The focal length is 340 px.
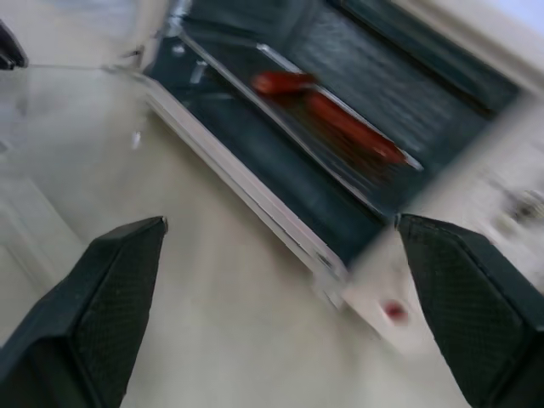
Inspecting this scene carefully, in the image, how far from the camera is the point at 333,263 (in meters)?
0.24

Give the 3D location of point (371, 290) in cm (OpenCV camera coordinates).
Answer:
(7.2, 6.0, 22.9)

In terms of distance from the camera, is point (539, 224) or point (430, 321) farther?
point (539, 224)

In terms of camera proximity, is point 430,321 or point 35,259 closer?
point 430,321

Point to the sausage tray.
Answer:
[255, 82]

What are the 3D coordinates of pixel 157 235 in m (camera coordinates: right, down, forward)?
(-0.032, 0.009, 0.097)

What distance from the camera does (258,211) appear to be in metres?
0.26

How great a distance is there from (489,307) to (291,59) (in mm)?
396

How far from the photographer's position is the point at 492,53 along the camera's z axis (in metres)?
0.16

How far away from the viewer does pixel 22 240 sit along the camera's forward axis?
0.21 m

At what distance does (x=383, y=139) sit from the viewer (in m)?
0.30

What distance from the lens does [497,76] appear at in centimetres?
16.7

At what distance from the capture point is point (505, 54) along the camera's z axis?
0.15 meters

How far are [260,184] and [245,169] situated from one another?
0.02 metres

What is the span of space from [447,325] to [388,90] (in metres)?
0.35

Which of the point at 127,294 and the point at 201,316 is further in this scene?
the point at 201,316

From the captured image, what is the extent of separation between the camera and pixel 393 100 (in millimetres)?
372
